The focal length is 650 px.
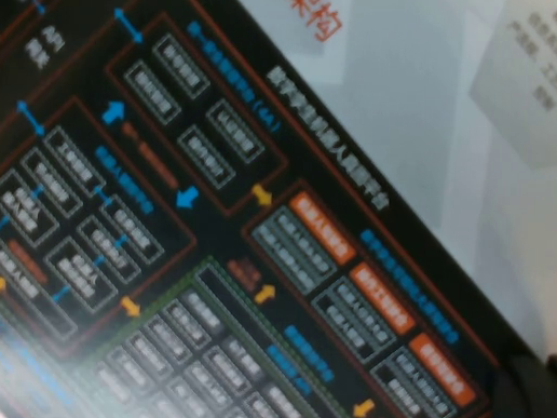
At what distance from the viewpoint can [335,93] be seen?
4.84 inches

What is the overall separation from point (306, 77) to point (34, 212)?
0.201ft

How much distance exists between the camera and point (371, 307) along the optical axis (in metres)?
0.121

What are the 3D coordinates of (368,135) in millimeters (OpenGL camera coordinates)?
(17, 14, -122)

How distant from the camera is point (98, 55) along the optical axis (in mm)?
128

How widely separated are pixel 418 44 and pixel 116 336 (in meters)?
0.082

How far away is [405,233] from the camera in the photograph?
12.0 cm

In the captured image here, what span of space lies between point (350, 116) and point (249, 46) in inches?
0.90

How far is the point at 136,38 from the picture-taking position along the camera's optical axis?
127mm

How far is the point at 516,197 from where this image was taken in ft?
0.382

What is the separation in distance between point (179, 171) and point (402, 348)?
54 mm

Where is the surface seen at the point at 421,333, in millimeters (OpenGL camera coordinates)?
(26, -23, -120)

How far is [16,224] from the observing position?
0.133 meters

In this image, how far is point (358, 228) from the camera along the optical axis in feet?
0.398

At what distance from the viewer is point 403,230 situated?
0.120 m

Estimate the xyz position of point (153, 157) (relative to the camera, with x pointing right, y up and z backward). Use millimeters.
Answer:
(-24, 10, -127)
